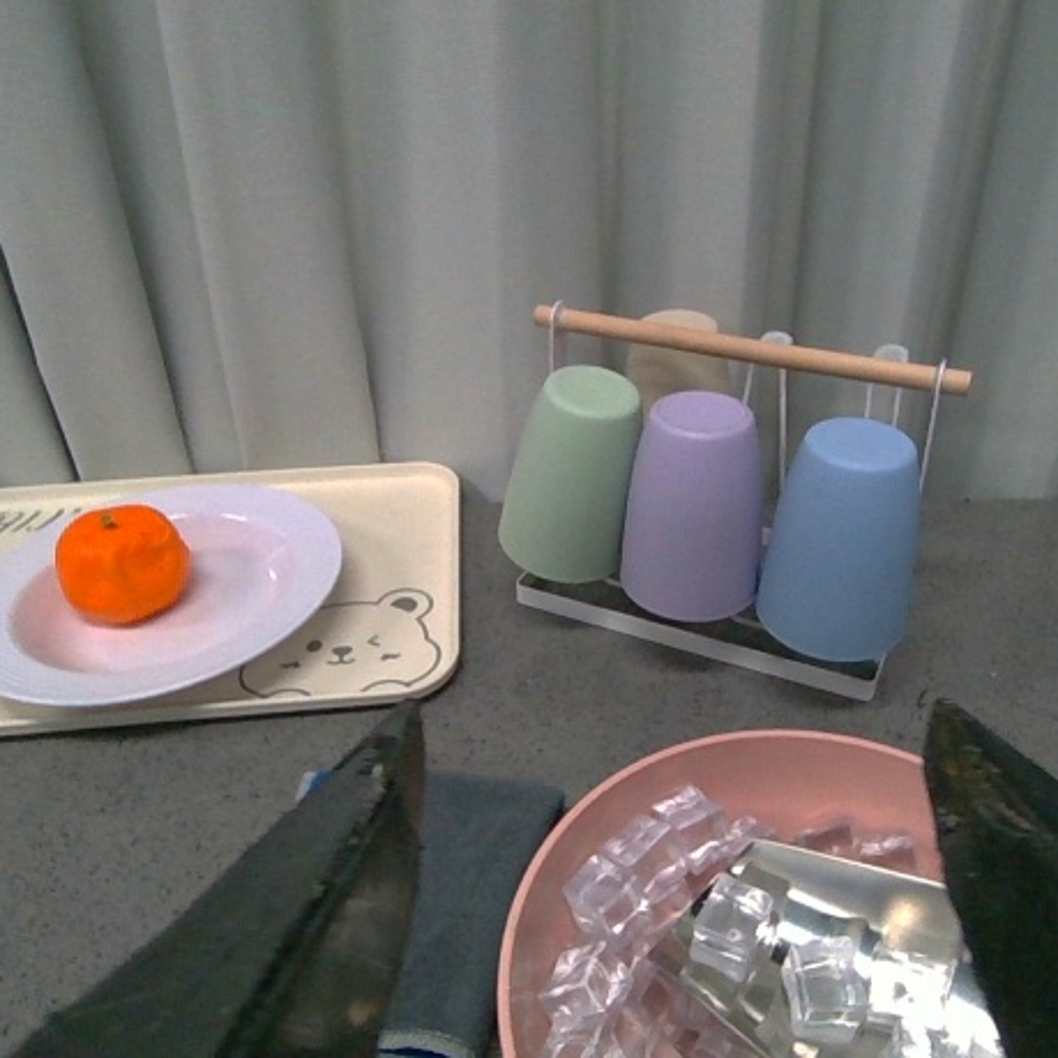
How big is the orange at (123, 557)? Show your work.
True size ≈ 7.2 cm
Opposite edges: (123, 505), (123, 623)
Apparent size = 623 - 505 = 118 px
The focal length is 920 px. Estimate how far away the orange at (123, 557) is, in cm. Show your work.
Distance from the camera = focal length × true size / apparent size = 920 × 7.2 / 118 = 56.1 cm
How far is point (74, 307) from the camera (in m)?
0.613
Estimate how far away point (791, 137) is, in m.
0.615
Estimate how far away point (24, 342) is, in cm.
64.7
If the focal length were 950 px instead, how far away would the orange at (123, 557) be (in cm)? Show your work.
Distance from the camera = focal length × true size / apparent size = 950 × 7.2 / 118 = 58.0 cm
